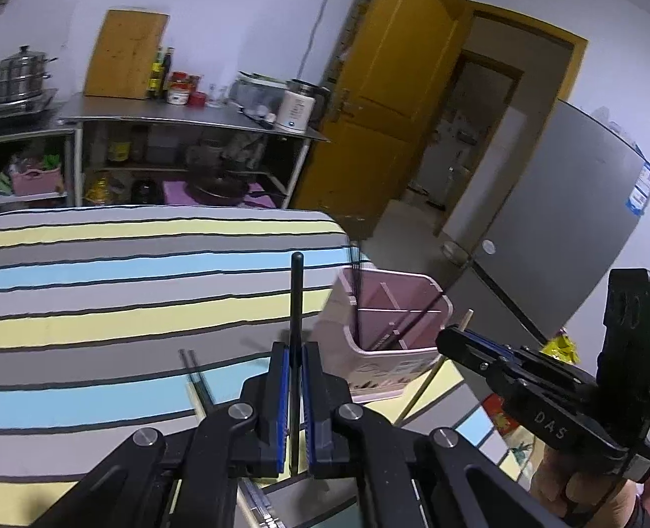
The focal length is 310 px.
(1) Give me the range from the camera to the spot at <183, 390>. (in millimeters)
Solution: 285
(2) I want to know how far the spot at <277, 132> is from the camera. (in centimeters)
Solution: 120.6
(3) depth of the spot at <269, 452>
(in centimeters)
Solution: 6.5
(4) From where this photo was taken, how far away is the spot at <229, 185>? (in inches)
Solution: 53.4
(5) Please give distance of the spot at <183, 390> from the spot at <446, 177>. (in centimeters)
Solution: 423.9
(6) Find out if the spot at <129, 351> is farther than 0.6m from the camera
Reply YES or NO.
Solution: NO
